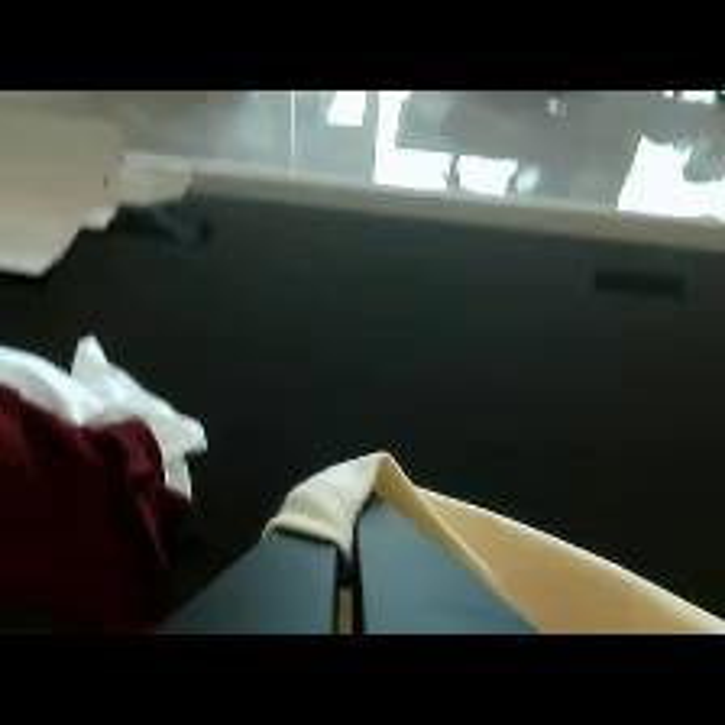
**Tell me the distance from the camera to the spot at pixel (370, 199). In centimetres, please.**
Around 98.0 centimetres.

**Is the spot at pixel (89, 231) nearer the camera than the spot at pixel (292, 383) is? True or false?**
False

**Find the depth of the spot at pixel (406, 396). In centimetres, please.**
It's roughly 74.0 centimetres from the lens.

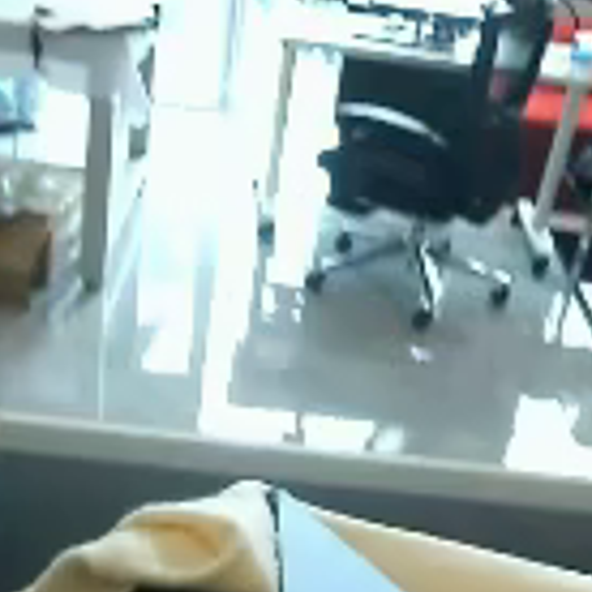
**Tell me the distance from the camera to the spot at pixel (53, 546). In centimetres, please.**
Around 97.4 centimetres.

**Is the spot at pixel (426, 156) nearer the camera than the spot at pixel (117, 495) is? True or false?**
False

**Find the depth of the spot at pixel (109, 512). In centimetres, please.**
It's roughly 103.0 centimetres from the lens.

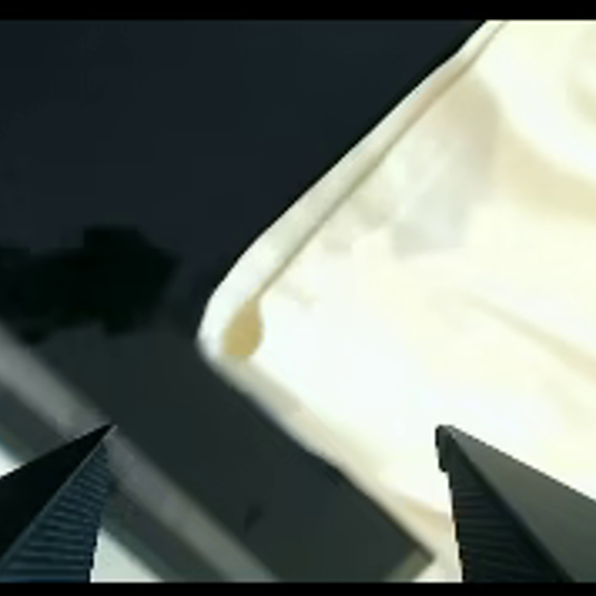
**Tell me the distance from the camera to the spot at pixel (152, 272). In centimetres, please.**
Around 26.0 centimetres.

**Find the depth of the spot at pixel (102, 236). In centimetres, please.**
It's roughly 25.2 centimetres from the lens.

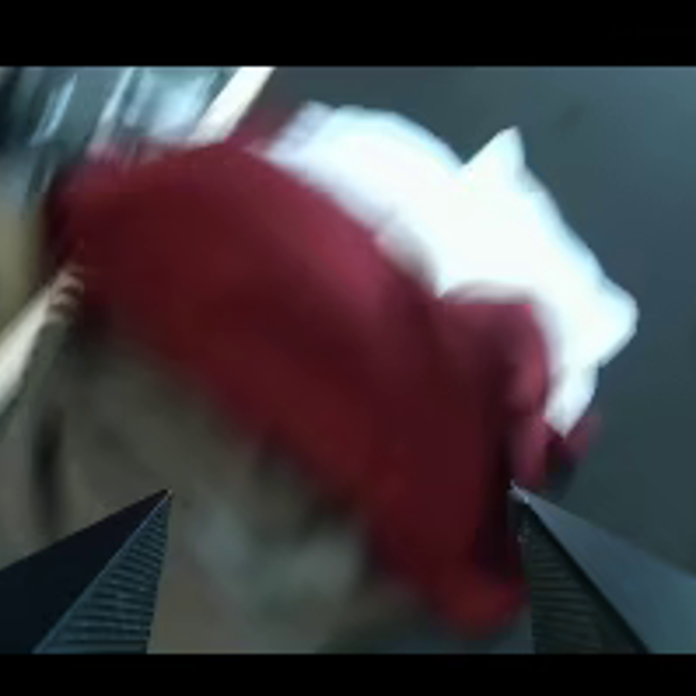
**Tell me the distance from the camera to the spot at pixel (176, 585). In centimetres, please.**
Around 40.3 centimetres.

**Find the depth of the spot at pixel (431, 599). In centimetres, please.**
It's roughly 40.2 centimetres from the lens.

